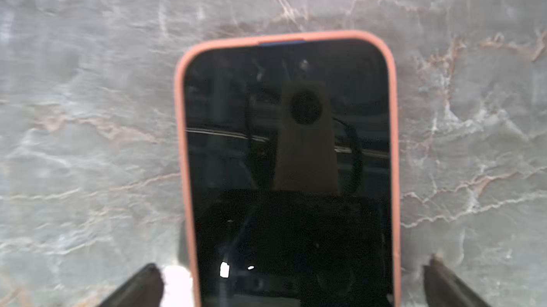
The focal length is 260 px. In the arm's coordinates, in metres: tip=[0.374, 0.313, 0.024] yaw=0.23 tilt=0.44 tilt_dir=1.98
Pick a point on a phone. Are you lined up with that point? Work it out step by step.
Phone: at (288, 107)
Where the gripper would land: (289, 270)
Error right in the picture: about 0.000 m
Error up in the picture: about 0.057 m
Picture right, in the arm's axes = (cos(yaw), sin(yaw)) = (cos(0.23), sin(0.23)) = (0.974, 0.228)
Picture up, in the arm's axes = (-sin(yaw), cos(yaw)) = (-0.228, 0.974)
Move = error right * picture right + error up * picture up = 0.000 * (0.974, 0.228) + 0.057 * (-0.228, 0.974) = (-0.013, 0.056) m
Goal = tip + move = (0.374, 0.313) + (-0.013, 0.056) = (0.361, 0.369) m
Length of the move = sqrt((-0.013)^2 + 0.056^2) = 0.057 m
Lined up (within 0.02 m)? 0.057 >= 0.02, so no
